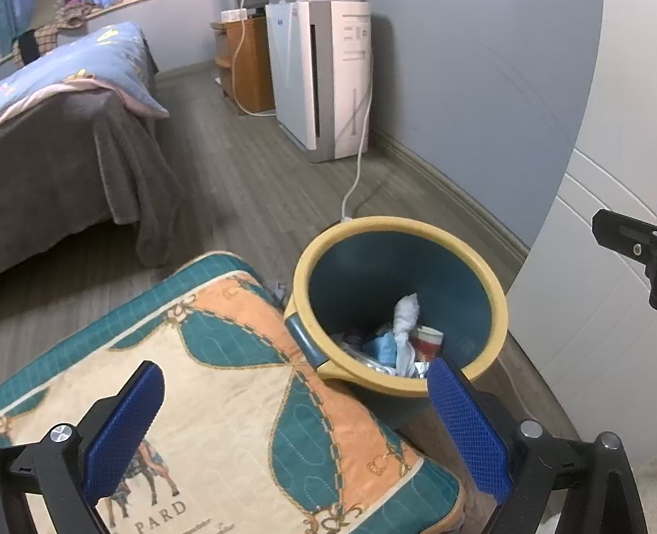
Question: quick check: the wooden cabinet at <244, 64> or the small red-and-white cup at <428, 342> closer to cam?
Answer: The small red-and-white cup, I think.

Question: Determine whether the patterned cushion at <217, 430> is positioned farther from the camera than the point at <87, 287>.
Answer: no

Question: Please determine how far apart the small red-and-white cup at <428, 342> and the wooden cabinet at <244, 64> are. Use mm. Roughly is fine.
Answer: It's about 1467 mm.

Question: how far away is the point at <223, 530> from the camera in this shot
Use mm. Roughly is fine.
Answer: About 217 mm.

